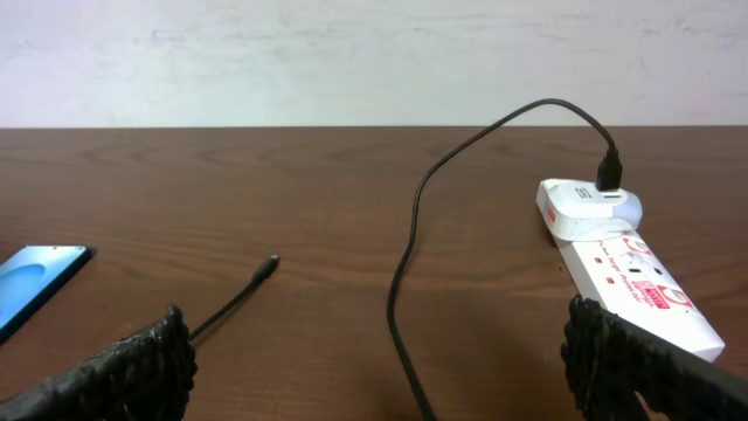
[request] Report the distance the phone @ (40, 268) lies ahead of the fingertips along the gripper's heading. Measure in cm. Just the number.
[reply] 22.0
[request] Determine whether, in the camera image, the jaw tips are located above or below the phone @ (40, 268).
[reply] below
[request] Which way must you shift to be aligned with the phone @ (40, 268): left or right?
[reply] left
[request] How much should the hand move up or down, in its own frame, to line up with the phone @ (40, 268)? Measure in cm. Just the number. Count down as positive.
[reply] 12.4
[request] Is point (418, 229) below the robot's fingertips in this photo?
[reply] no
